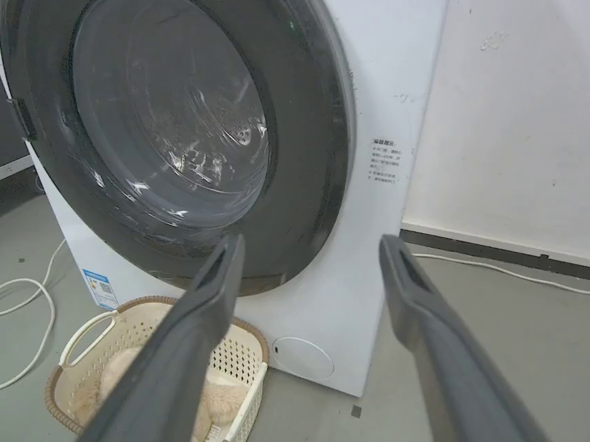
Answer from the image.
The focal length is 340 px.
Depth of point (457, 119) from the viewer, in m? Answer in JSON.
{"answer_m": 0.797}
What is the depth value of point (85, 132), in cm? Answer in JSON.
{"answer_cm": 49.9}
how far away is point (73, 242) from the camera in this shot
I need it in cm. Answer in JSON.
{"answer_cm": 65.9}
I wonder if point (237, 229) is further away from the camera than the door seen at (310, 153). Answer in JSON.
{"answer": true}
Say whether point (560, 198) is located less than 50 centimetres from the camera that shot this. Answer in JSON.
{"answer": false}
